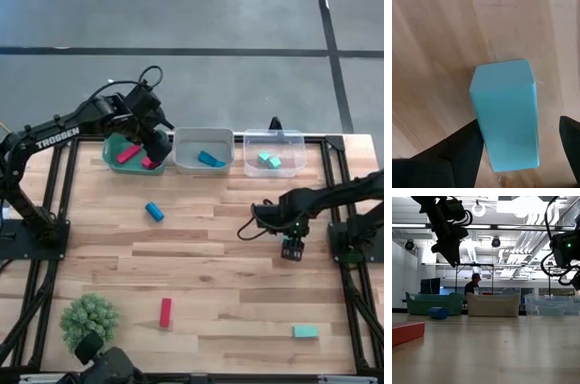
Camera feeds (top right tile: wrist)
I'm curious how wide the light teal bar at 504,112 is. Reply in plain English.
Probably around 3.0 cm.

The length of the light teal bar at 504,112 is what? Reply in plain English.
Maybe 6.6 cm.

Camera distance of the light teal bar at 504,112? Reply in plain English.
8.2 cm or so.

